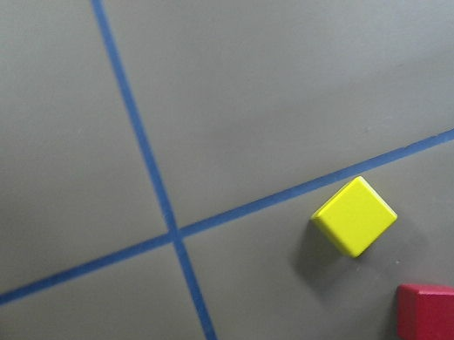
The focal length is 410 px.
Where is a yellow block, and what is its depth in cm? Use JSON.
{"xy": [355, 217], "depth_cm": 33.7}
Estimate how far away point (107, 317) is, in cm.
36.9
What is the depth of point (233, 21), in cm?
39.0
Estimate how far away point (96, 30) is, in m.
0.383
